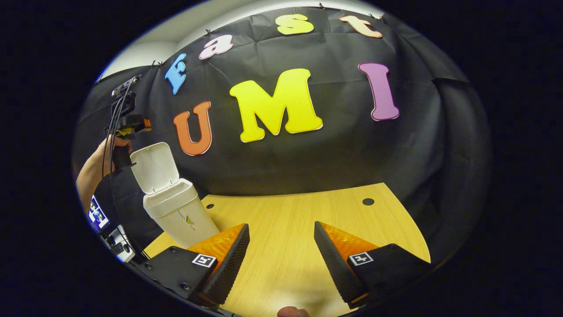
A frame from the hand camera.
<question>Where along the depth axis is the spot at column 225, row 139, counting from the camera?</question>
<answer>Close to 59.6 centimetres.</answer>
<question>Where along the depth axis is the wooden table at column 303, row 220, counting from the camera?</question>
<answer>Close to 49.9 centimetres.</answer>
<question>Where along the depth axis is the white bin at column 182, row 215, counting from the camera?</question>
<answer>Close to 31.1 centimetres.</answer>
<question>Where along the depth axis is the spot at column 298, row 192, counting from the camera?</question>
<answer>Close to 67.6 centimetres.</answer>
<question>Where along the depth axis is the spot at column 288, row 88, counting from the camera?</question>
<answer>Close to 46.7 centimetres.</answer>
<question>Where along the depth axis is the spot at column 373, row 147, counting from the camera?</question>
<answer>Close to 50.4 centimetres.</answer>
